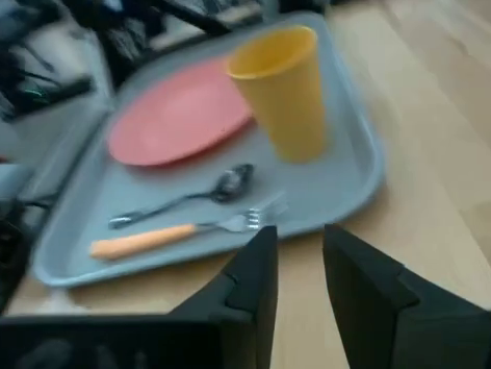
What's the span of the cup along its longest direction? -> approximately 11.8 centimeters
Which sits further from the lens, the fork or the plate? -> the plate
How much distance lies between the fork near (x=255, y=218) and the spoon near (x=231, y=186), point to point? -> approximately 5.0 centimeters
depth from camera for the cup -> approximately 28.2 centimeters
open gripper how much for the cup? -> approximately 6.6 centimeters
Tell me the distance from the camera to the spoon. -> approximately 33.4 centimeters
